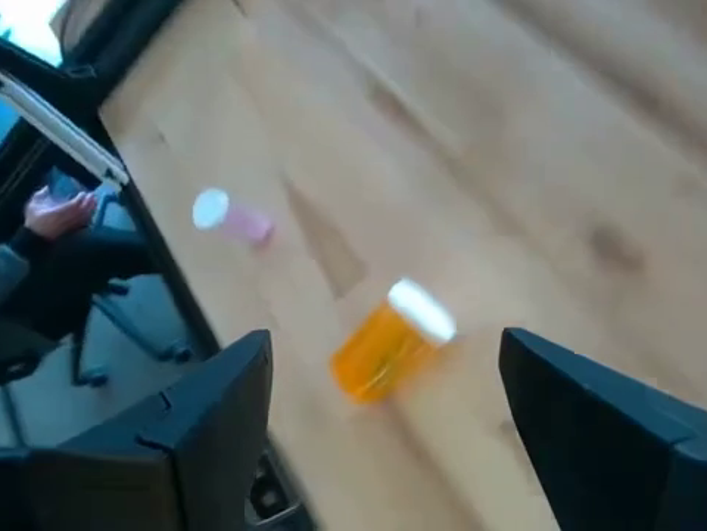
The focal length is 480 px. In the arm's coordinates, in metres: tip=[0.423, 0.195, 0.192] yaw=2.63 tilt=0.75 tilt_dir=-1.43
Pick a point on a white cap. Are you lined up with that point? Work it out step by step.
White cap: at (212, 201)
Going straight down, the gripper lands at: (533, 361)
Gap right in the image ≈ -0.188 m
Gap up in the image ≈ 0.106 m
Image right, in the arm's axes = (cos(yaw), sin(yaw)) = (cos(2.63), sin(2.63)) = (-0.872, 0.490)
Image up, in the arm's axes = (-sin(yaw), cos(yaw)) = (-0.490, -0.872)
Move = gap right · image right + gap up · image up = -0.188 · (-0.872, 0.490) + 0.106 · (-0.490, -0.872) = (0.112, -0.185) m
Target = tip + move = (0.423, 0.195) + (0.112, -0.185) = (0.535, 0.010) m
Distance to move = √(0.112² + (-0.185)²) = 0.216 m
Lined up (within 0.02 m)? 0.216 ≥ 0.02, so no
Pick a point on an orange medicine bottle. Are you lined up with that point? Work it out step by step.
Orange medicine bottle: at (405, 331)
Going straight down, the gripper lands at: (533, 361)
Gap right in the image ≈ -0.066 m
Gap up in the image ≈ 0.018 m
Image right, in the arm's axes = (cos(yaw), sin(yaw)) = (cos(2.63), sin(2.63)) = (-0.872, 0.490)
Image up, in the arm's axes = (-sin(yaw), cos(yaw)) = (-0.490, -0.872)
Move = gap right · image right + gap up · image up = -0.066 · (-0.872, 0.490) + 0.018 · (-0.490, -0.872) = (0.049, -0.048) m
Target = tip + move = (0.423, 0.195) + (0.049, -0.048) = (0.472, 0.147) m
Distance to move = √(0.049² + (-0.048)²) = 0.069 m
Lined up (within 0.02 m)? 0.069 ≥ 0.02, so no
